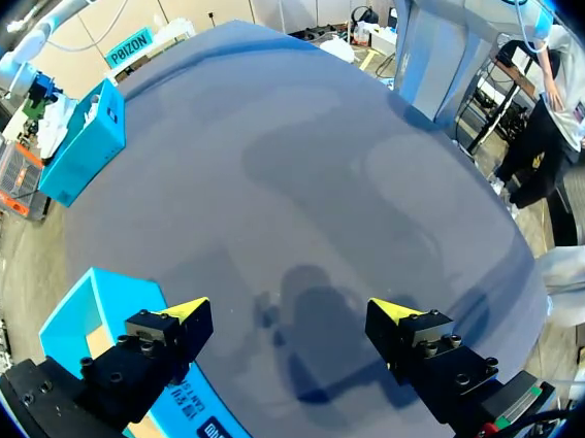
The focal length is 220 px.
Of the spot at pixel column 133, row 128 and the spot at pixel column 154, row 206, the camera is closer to the spot at pixel column 154, row 206.
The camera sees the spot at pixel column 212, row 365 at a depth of 0.257m.
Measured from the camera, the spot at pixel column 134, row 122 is 0.487m away.
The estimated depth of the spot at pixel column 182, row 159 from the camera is 0.398m.
